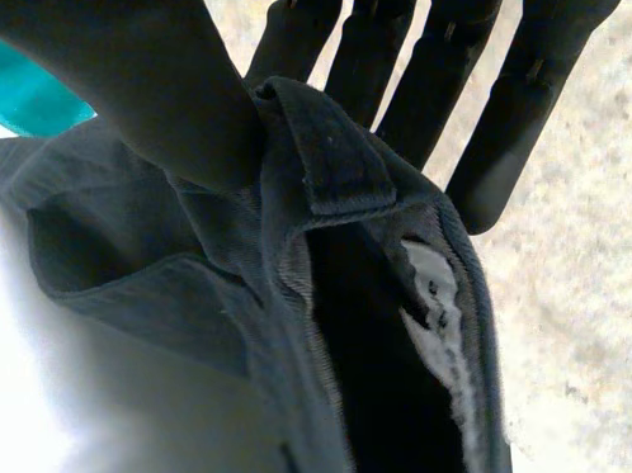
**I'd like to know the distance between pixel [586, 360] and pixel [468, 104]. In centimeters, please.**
35.4 centimetres

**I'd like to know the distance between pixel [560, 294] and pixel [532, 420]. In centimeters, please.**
17.0 centimetres

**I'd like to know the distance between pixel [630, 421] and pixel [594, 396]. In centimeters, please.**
4.6 centimetres

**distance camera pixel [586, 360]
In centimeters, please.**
61.7 centimetres

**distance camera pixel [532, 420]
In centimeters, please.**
65.1 centimetres

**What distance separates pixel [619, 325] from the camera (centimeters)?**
59.8 centimetres

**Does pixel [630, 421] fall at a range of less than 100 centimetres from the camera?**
yes

